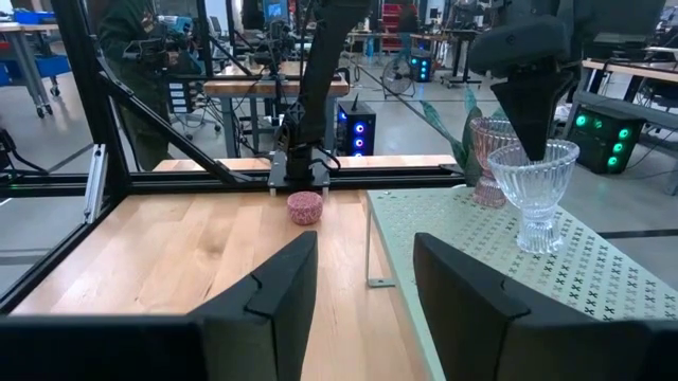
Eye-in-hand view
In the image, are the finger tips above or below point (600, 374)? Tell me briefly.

The finger tips appear above point (600, 374) in the image.

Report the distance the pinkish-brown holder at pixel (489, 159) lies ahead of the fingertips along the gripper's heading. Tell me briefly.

Roughly 224 mm ahead of the tips.

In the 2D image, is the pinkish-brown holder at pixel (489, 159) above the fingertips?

Yes.

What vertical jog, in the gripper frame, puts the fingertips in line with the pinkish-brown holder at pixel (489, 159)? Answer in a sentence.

Shift 33 mm down.

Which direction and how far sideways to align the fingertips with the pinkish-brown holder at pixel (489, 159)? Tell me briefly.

Around 135 mm right.

